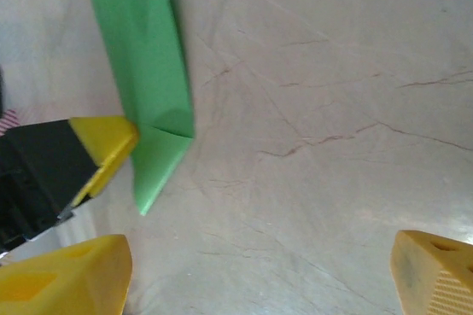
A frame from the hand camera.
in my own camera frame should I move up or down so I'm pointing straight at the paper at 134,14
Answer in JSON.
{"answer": "up"}
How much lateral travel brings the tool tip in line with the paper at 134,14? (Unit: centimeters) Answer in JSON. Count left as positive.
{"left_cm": 8.1}
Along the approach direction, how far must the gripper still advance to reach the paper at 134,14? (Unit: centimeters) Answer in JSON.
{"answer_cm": 16.0}
